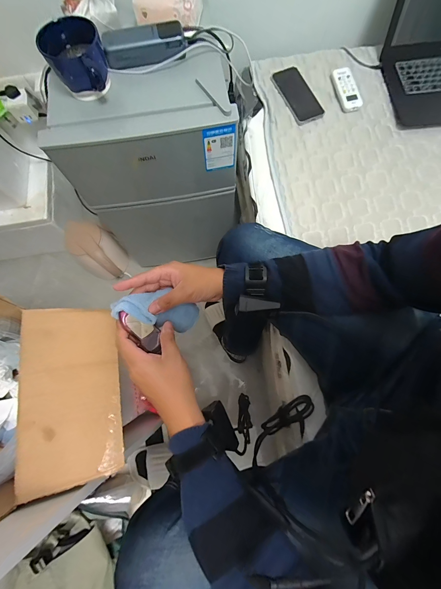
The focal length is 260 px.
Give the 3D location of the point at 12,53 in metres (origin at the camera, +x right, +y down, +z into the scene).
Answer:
(-0.583, -0.674, 0.719)

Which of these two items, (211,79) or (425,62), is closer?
(211,79)

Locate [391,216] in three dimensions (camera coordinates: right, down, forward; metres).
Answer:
(0.401, -0.182, 0.603)

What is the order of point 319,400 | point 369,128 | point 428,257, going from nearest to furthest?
point 428,257, point 319,400, point 369,128

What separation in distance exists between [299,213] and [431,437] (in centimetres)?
49.3

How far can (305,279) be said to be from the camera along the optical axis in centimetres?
40.7

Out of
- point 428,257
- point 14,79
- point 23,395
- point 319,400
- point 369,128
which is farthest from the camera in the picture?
point 14,79

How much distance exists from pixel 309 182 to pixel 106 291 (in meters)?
0.86

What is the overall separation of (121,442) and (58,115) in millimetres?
604

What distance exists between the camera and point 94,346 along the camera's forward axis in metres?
0.40

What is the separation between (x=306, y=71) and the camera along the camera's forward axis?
0.68 meters

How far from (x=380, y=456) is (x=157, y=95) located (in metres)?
0.72

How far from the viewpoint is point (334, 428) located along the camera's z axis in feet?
1.47

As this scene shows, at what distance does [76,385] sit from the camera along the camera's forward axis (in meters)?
0.37

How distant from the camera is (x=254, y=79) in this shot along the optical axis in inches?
27.37

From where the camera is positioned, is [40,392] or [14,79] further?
[14,79]

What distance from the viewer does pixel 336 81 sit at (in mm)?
678

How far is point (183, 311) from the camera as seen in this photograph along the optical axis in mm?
443

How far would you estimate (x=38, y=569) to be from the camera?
0.54 m

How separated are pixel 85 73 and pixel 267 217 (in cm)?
44.1

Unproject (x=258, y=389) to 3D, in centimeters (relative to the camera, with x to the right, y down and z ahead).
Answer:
(14.9, 36.9, 99.8)

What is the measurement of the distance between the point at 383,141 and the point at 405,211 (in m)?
0.20
